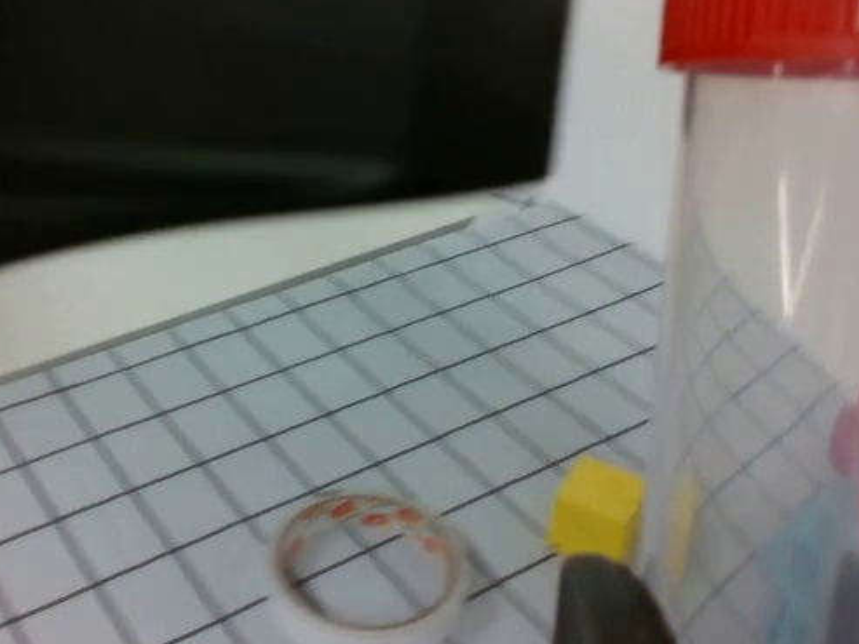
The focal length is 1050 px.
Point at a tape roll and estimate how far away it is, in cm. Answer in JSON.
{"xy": [333, 639], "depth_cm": 44.7}
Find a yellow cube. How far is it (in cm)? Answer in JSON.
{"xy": [596, 509], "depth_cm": 48.0}
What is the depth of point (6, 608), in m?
0.471
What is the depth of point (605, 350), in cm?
62.8
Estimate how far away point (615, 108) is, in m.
0.708
